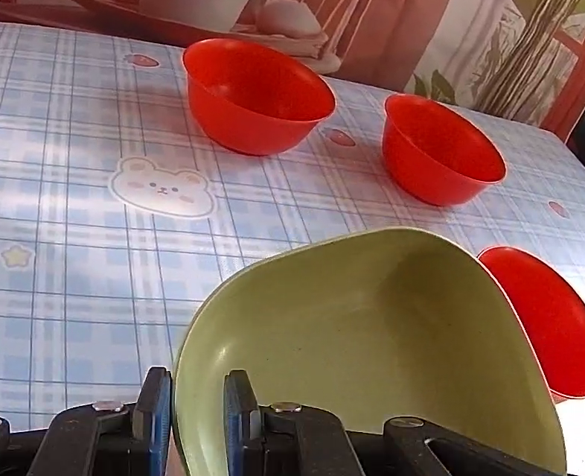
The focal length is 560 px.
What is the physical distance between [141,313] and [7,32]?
319mm

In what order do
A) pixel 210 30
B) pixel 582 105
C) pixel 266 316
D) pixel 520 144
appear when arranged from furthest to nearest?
1. pixel 582 105
2. pixel 520 144
3. pixel 210 30
4. pixel 266 316

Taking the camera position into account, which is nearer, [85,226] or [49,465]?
[49,465]

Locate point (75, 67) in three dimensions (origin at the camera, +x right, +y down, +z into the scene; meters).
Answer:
(-0.174, -0.142, 0.417)

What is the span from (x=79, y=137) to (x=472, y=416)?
0.297 m

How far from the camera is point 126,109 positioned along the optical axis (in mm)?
399

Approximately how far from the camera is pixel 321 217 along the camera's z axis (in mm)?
392

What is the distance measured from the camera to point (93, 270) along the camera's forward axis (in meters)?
0.283

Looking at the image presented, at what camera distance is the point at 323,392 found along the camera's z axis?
0.629 feet

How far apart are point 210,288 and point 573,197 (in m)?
0.500

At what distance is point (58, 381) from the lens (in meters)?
0.231

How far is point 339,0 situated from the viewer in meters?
0.645

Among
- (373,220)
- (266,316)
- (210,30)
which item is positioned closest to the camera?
(266,316)

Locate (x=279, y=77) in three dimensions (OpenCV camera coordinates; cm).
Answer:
(-0.8, -13.0, 44.2)

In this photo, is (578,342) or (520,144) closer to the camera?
(578,342)

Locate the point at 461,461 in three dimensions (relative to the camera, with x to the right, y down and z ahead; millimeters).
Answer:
(30, 38, 88)

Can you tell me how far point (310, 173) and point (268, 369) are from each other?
257 mm

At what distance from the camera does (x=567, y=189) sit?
622mm

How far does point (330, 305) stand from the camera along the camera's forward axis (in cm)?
20.4

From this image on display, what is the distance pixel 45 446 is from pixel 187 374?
0.074 metres

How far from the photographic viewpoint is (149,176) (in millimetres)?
353

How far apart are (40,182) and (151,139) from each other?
0.095 metres
